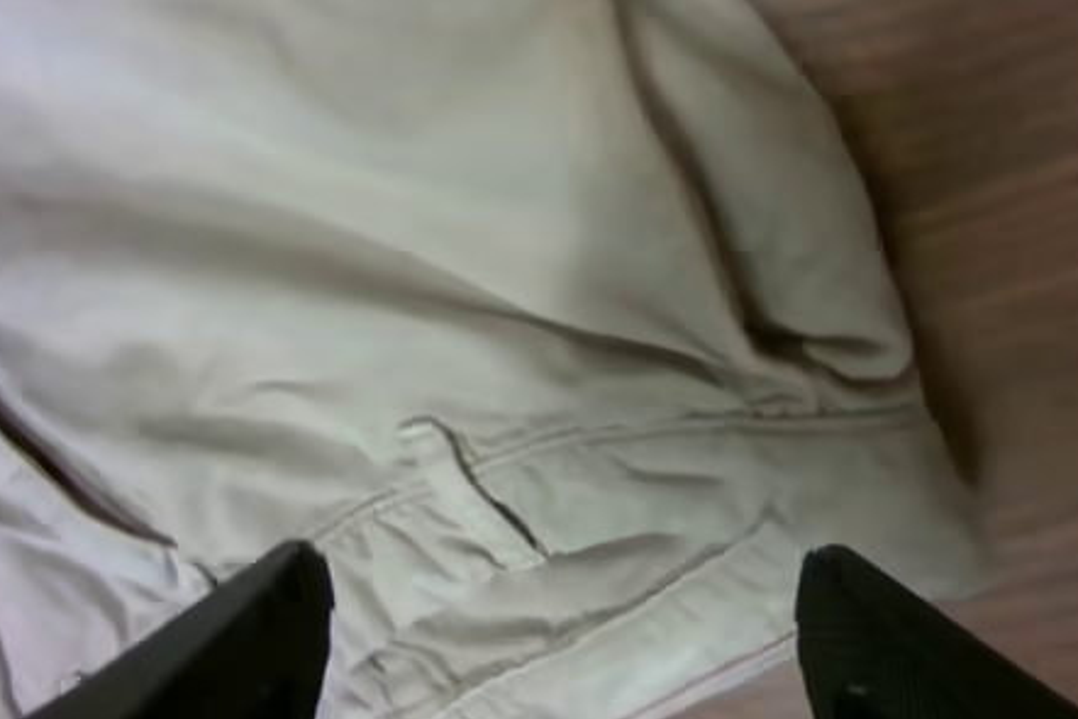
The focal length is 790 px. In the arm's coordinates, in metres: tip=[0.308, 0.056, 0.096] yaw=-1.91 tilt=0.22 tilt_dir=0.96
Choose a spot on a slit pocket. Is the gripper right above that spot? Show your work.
Slit pocket: pixel (35, 447)
Where the gripper would land: (653, 300)
Gap right in the picture ≈ -0.191 m
Gap up in the picture ≈ -0.068 m
Picture right, in the arm's axes = (cos(yaw), sin(yaw)) = (cos(-1.91), sin(-1.91)) = (-0.333, -0.943)
Picture up, in the arm's axes = (-sin(yaw), cos(yaw)) = (0.943, -0.333)
Move = gap right × picture right + gap up × picture up = -0.191 × (-0.333, -0.943) + (-0.068) × (0.943, -0.333) = (-0.001, 0.203) m
Target = tip + move = (0.308, 0.056) + (-0.001, 0.203) = (0.307, 0.259) m
Length of the move = √((-0.001)² + 0.203²) = 0.203 m
Lined up (within 0.02 m)? 0.203 ≥ 0.02, so no
